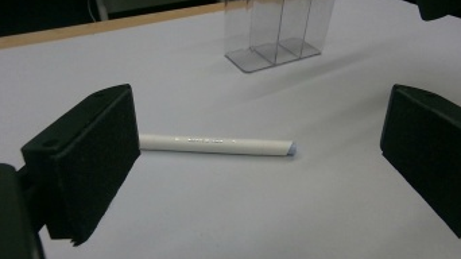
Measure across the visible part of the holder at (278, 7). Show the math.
Real span ~ 13.4 cm
Opposite edges: (225, 19), (329, 19)
Span in the image = 329 - 225 = 104 px
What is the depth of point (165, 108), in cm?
30.0
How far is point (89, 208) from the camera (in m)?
0.072
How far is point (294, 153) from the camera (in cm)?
25.3
